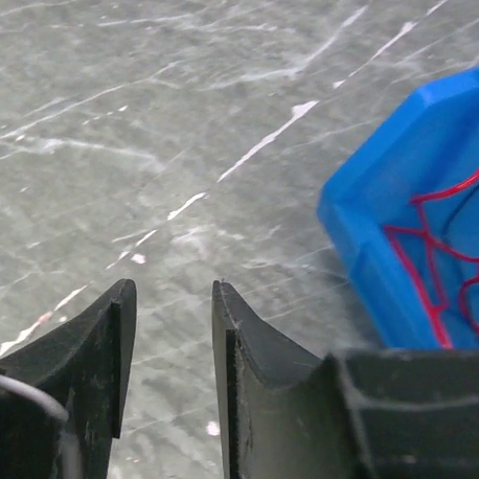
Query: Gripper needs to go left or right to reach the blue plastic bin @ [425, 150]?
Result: Right
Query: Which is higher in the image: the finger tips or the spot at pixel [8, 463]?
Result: The finger tips
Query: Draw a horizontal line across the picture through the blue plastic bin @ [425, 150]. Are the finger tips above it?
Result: No
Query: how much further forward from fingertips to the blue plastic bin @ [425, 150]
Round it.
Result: Approx. 9 cm
